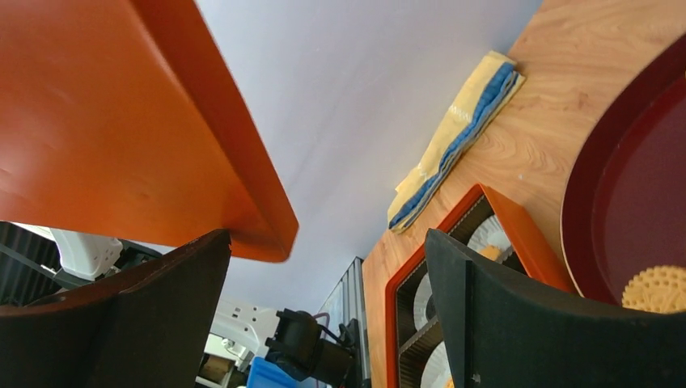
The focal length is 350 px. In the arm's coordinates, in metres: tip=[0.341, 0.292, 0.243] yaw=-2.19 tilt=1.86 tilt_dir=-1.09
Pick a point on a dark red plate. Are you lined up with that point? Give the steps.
Dark red plate: pixel (624, 196)
Where the gripper would land if lowered straight down: (325, 237)
Offset right in the image ≈ 0.108 m
Offset up in the image ≈ 0.134 m
Image right, in the arm's axes = (cos(yaw), sin(yaw)) = (cos(-2.19), sin(-2.19)) = (-0.580, -0.814)
Image up, in the arm's axes = (-sin(yaw), cos(yaw)) = (0.814, -0.580)
Move = offset right · image right + offset up · image up = 0.108 · (-0.580, -0.814) + 0.134 · (0.814, -0.580) = (0.046, -0.166) m
Goal = tip + move = (0.341, 0.292) + (0.046, -0.166) = (0.387, 0.126) m
Length of the move = √(0.046² + (-0.166)²) = 0.172 m
Lined up (within 0.02 m)? 0.172 ≥ 0.02, so no
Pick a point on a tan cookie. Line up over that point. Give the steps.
Tan cookie: pixel (654, 294)
Where the gripper would land if lowered straight down: (325, 237)
Offset right in the image ≈ 0.057 m
Offset up in the image ≈ 0.053 m, after correcting for the viewing angle (in raw pixels, the point is below the landing spot)
Image right, in the arm's axes = (cos(yaw), sin(yaw)) = (cos(-2.19), sin(-2.19)) = (-0.580, -0.814)
Image up, in the arm's axes = (-sin(yaw), cos(yaw)) = (0.814, -0.580)
Move = offset right · image right + offset up · image up = 0.057 · (-0.580, -0.814) + 0.053 · (0.814, -0.580) = (0.010, -0.077) m
Goal = tip + move = (0.341, 0.292) + (0.010, -0.077) = (0.351, 0.215) m
Length of the move = √(0.010² + (-0.077)²) = 0.078 m
Lined up already (within 0.02 m)? 0.078 ≥ 0.02, so no
